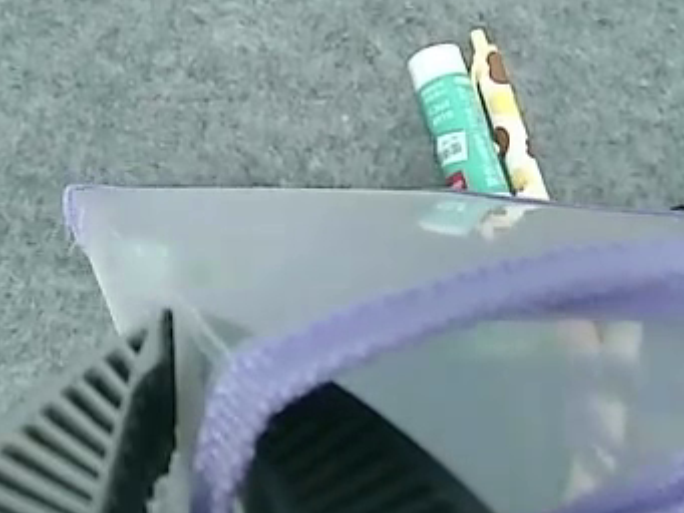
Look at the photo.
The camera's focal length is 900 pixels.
Input: Need depth of the spot at pixel (x=464, y=97) from the camera. Tell me briefly.
Output: Depth: 330 millimeters.
Input: Range to the spot at pixel (x=199, y=163)? Answer in a sentence.
Output: The depth is 314 millimeters.
Input: Quick one: depth of the spot at pixel (x=83, y=511)? Tell me briefly.
Output: 91 millimeters from the camera.
Input: In the actual world, the spot at pixel (x=83, y=511) is how far from the spot at pixel (x=564, y=101)? Tell me briefly.
Output: ~303 millimeters
Input: Work out how far the spot at pixel (x=564, y=101) is from the camera's viewpoint. Tell me briefly.
Output: 359 millimeters from the camera.
Input: how far is it the spot at pixel (x=45, y=311) to the spot at pixel (x=161, y=443)
Tell me briefly.
Output: About 182 millimeters apart.
Input: does the camera sit more than 210 millimeters from the spot at pixel (x=45, y=311)
Output: yes
